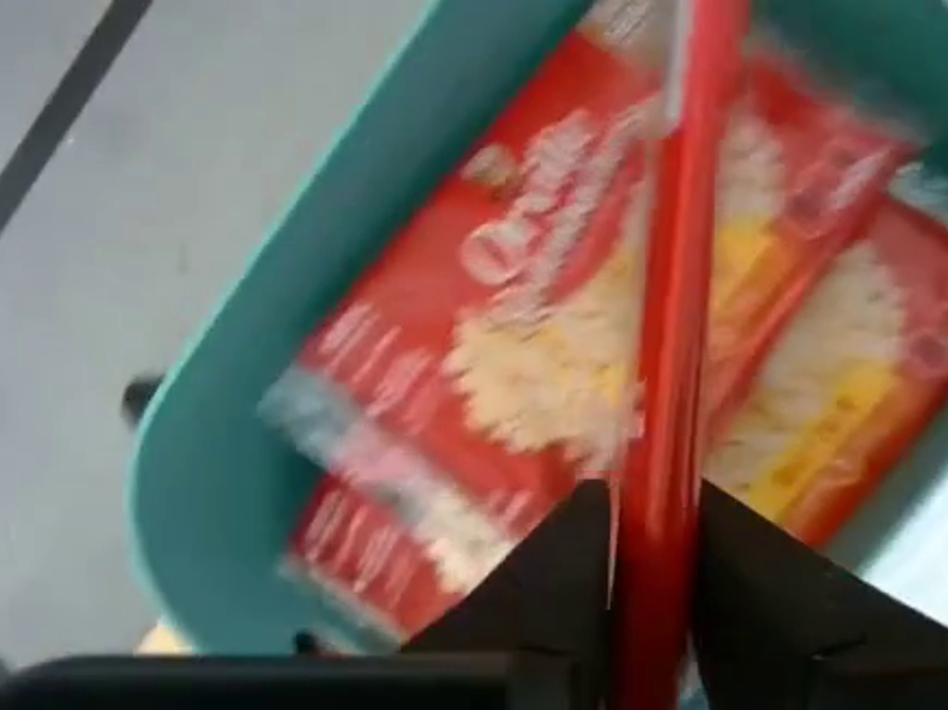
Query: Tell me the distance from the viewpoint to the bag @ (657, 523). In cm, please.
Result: 8.4 centimetres.
